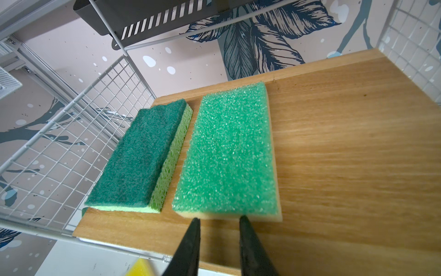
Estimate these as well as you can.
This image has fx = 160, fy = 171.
**Would the lighter green sponge @ column 229, row 153 go between two walls 31 mm apart?**
No.

**Give me the range from the camera to the lighter green sponge @ column 229, row 153. I need it in millimetres.**
113 mm.

